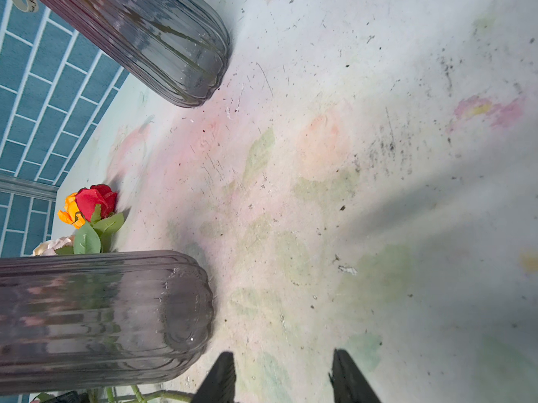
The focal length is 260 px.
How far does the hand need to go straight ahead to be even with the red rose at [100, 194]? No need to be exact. 31 centimeters
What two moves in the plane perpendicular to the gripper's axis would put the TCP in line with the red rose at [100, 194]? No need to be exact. 27 centimeters to the left / 7 centimeters down
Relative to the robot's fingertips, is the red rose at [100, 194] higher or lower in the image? higher
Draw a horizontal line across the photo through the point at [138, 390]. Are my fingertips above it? yes
